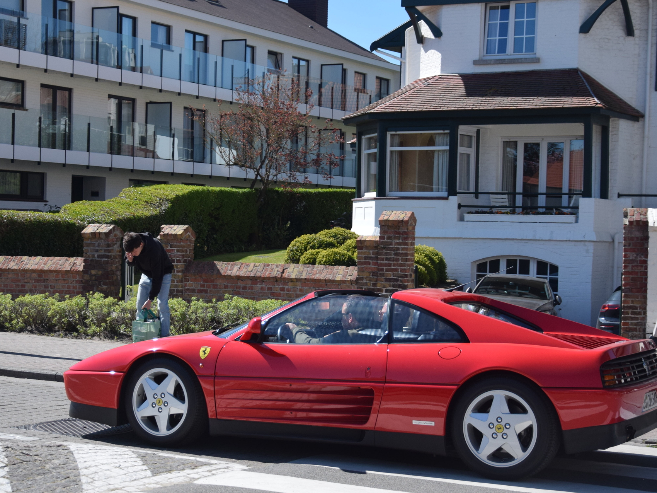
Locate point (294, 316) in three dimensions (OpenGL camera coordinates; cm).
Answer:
(-27, -55, -730)

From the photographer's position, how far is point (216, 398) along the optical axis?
7.13 m

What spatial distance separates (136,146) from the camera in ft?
107

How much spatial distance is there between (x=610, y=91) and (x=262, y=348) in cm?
1855

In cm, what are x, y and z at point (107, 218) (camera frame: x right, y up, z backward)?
(-512, 64, -2125)

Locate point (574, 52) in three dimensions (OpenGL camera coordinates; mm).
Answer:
(6109, 4819, -22971)

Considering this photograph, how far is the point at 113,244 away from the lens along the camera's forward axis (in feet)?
53.8

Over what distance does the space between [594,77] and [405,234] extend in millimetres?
11347

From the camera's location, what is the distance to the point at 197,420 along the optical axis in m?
7.19

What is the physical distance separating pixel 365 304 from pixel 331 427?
0.98 m

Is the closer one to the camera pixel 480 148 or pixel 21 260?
pixel 21 260

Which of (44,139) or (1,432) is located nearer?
(1,432)

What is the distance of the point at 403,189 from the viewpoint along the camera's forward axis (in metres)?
24.0

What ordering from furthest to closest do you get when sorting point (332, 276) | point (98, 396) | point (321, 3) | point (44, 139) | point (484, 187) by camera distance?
point (321, 3) → point (44, 139) → point (484, 187) → point (332, 276) → point (98, 396)

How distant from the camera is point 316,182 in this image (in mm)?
40443

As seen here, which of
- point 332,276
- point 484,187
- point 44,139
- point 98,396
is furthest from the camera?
point 44,139

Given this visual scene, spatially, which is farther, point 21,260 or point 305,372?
point 21,260

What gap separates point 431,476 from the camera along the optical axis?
661 cm

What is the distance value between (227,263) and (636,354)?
1017 cm

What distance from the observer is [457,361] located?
21.5ft

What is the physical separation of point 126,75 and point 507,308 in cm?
2724

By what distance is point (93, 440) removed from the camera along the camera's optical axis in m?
7.54

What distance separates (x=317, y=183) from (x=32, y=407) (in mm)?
31893
